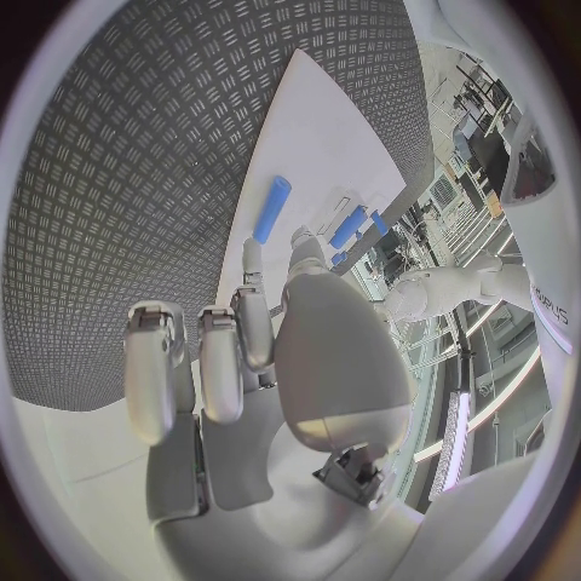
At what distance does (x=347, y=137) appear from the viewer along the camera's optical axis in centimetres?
11.3

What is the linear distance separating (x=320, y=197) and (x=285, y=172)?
63 millimetres

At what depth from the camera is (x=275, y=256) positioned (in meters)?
0.217

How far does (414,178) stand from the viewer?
11.76 inches

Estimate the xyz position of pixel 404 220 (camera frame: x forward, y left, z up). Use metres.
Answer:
(0.679, -0.614, 0.285)

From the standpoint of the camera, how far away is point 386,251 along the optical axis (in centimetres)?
153.8

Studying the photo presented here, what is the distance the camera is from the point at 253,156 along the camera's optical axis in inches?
3.67

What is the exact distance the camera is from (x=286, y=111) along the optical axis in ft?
0.254

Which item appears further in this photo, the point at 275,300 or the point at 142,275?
the point at 275,300

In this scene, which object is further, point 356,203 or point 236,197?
point 356,203

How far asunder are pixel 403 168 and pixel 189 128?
0.339 meters

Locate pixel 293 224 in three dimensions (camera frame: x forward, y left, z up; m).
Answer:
(0.181, -0.009, 0.060)

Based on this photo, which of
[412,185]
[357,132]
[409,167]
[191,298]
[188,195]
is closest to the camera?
[188,195]

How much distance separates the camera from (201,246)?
130 millimetres

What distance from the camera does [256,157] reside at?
94mm

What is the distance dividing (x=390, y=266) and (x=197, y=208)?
1.914 meters

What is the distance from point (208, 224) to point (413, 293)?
0.447 meters

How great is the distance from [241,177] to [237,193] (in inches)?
0.45

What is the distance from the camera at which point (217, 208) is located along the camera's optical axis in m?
0.111

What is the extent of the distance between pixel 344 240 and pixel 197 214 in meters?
0.192

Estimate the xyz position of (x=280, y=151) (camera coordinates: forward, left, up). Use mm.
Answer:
(99, 4, 77)

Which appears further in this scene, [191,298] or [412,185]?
[412,185]

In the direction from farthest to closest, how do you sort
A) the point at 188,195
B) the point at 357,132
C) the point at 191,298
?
the point at 191,298, the point at 357,132, the point at 188,195
